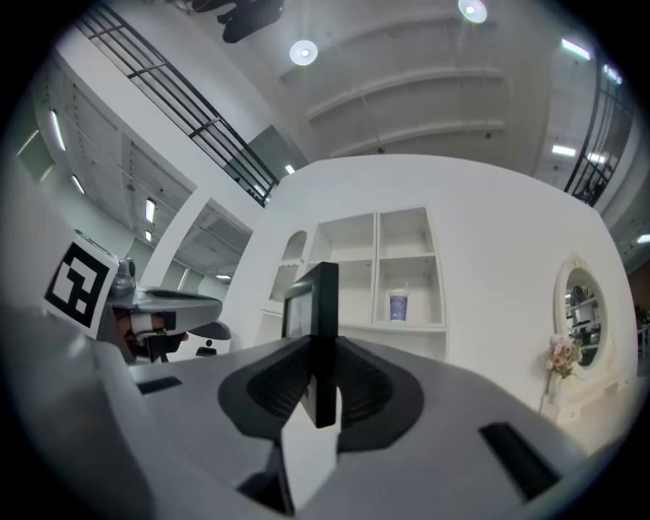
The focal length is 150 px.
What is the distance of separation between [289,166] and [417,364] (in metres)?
4.38

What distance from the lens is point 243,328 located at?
1.26 m

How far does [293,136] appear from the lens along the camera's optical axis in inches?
122.81

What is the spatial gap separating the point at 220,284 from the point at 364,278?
5.75 meters

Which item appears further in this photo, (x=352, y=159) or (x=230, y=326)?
(x=352, y=159)

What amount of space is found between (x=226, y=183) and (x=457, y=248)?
2.57m

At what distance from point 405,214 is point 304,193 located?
1513 mm

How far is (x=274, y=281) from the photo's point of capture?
963 millimetres

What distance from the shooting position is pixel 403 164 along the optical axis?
131.1cm

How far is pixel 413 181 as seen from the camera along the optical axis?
3.705ft

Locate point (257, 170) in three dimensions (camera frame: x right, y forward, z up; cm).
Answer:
(-126.4, 245.0, 165.5)

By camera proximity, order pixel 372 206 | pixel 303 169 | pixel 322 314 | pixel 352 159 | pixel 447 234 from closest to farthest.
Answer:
pixel 322 314
pixel 447 234
pixel 372 206
pixel 352 159
pixel 303 169

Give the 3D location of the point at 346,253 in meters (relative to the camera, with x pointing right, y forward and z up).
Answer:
(0.149, 1.091, 0.047)

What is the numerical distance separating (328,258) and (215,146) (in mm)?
2692

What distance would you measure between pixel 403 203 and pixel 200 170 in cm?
232.3

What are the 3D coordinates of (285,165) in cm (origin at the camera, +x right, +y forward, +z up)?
(-102.1, 346.5, 241.1)

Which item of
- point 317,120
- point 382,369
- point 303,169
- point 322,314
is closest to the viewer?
point 382,369

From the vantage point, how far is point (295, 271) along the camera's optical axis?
919 millimetres

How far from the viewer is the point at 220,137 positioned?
1878 mm

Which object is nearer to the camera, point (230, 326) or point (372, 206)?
point (372, 206)

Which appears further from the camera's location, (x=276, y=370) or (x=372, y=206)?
(x=372, y=206)

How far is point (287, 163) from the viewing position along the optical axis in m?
3.48

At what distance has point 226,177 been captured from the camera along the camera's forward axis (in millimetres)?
1776
